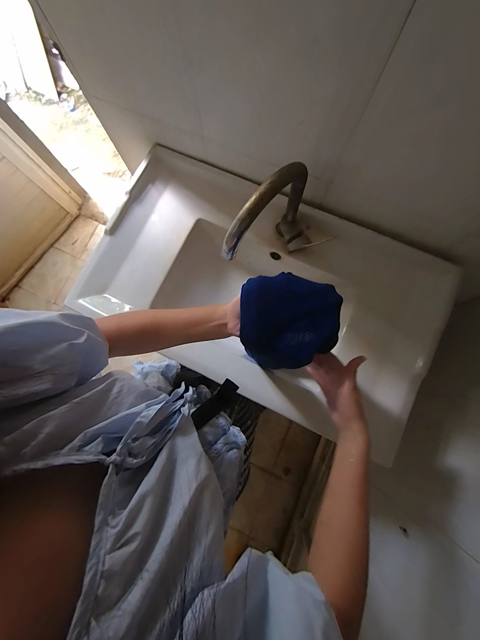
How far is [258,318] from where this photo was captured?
1.073ft

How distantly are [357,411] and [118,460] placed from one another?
29.7 cm

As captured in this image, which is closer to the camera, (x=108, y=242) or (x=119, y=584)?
(x=119, y=584)

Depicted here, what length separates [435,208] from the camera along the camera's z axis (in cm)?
48.1

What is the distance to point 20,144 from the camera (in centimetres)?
110.1

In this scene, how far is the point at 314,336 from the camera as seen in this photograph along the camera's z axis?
32.8 cm

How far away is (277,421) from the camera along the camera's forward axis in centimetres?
118.6

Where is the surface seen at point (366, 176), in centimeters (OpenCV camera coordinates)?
(24.5, -27.8, 47.1)

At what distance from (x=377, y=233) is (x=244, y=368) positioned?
0.452m

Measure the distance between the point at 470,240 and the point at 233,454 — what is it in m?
0.622

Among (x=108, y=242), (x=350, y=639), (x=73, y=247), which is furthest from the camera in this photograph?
(x=73, y=247)

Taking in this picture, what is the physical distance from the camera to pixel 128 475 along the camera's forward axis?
20.7 cm

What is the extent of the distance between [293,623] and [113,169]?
2.047m

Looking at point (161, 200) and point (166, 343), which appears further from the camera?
point (161, 200)

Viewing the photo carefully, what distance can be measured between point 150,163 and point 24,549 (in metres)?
0.715

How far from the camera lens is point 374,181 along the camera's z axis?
478 millimetres

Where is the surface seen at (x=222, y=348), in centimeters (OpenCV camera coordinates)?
(-4.3, 6.8, 57.7)

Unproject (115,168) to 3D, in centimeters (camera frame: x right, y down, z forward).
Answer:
(-81.7, -99.3, 159.3)

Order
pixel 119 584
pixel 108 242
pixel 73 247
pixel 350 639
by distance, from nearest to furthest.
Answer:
pixel 119 584
pixel 350 639
pixel 108 242
pixel 73 247

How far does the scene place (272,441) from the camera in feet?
3.930

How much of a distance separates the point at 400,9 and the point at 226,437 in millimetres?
584

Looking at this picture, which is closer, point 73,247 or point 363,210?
point 363,210

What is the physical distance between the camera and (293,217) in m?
0.526
